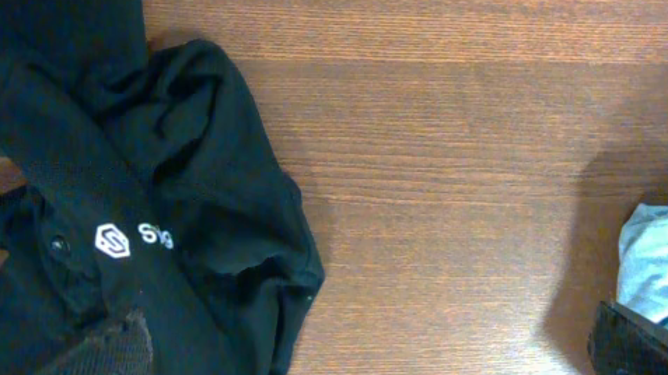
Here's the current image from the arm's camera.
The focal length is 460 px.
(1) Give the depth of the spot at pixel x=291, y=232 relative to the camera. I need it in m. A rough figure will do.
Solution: 0.31 metres.
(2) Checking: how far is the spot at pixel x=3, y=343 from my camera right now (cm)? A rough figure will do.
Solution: 33 centimetres.
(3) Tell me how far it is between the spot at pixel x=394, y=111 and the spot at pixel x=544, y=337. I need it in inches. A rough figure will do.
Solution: 8 inches.
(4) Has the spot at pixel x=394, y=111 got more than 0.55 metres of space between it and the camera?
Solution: No.
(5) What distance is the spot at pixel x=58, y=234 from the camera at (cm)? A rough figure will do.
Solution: 30 centimetres.
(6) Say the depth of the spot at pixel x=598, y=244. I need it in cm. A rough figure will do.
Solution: 32 centimetres.
